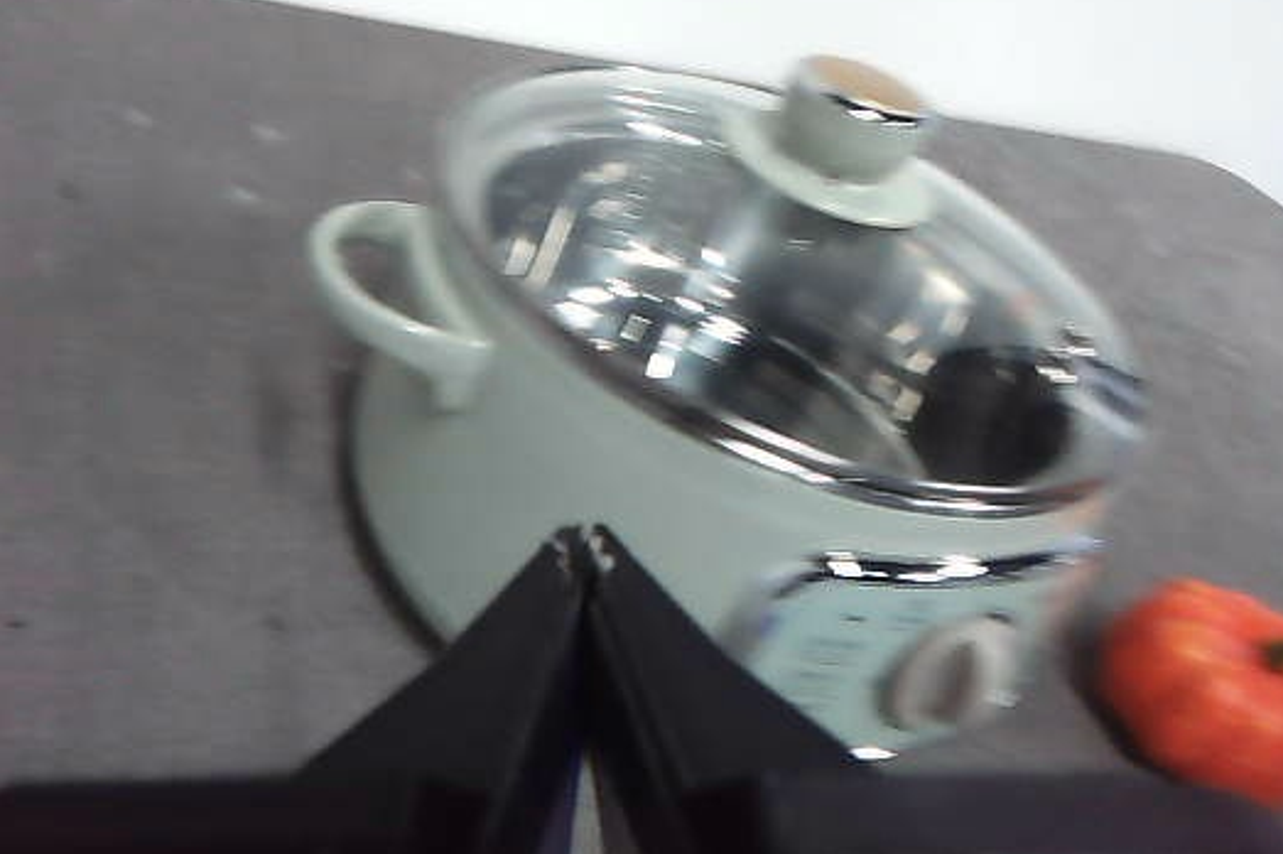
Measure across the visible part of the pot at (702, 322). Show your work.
Actual size ≈ 23.0 cm
Opposite edges: (312, 251), (1116, 482)
Size in pixels = √((1116 - 312)² + (482 - 251)²) = 837 px
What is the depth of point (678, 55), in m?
0.905
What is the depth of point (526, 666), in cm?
9.5
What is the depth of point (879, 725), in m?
0.308
